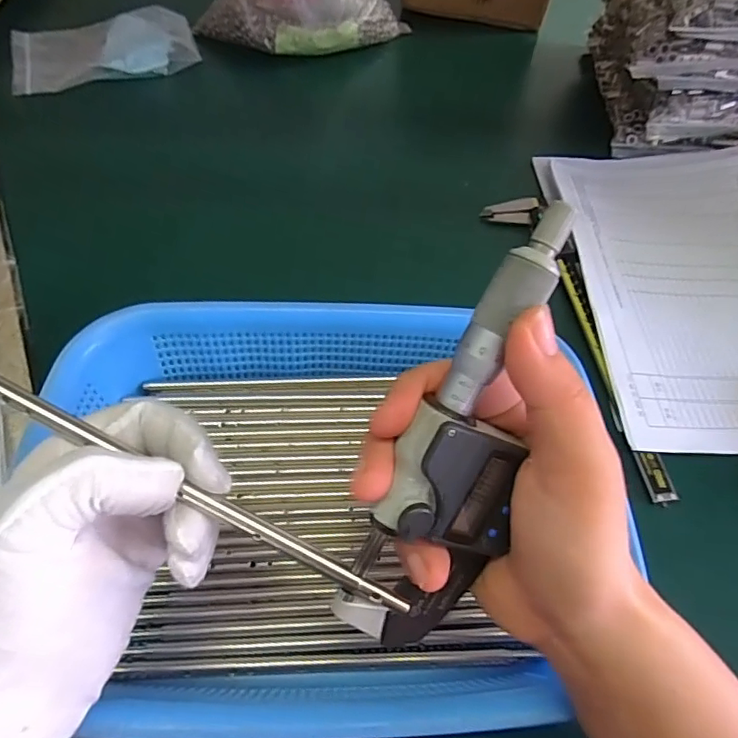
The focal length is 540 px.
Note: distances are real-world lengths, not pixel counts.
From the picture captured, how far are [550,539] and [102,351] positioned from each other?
0.25 m

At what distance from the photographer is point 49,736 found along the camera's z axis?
170 mm

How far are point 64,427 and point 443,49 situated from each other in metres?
0.67

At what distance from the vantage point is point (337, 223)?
79.2 centimetres

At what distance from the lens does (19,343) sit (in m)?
0.37

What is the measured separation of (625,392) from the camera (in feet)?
1.23

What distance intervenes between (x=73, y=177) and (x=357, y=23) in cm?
33.6

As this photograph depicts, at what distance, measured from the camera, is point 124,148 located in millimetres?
581

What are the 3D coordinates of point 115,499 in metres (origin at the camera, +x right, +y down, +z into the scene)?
(-0.078, 0.040, 0.167)

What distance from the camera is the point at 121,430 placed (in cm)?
19.6

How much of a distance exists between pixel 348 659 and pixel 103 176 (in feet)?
1.76

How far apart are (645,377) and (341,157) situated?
1.707 feet

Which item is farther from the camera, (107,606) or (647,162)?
(647,162)

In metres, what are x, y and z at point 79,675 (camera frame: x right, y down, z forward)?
(-0.095, 0.100, 0.177)

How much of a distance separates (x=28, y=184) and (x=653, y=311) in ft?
1.86

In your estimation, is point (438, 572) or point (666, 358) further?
point (666, 358)

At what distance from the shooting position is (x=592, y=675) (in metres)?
0.18

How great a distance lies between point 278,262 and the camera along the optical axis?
783 millimetres

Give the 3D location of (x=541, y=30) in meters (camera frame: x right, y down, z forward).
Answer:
(0.209, -0.411, 0.656)

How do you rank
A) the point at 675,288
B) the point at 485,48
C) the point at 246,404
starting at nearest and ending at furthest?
the point at 246,404 → the point at 675,288 → the point at 485,48

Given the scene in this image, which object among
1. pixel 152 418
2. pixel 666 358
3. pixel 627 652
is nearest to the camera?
pixel 627 652

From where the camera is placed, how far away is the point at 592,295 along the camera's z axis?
414mm

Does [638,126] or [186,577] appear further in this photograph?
[638,126]
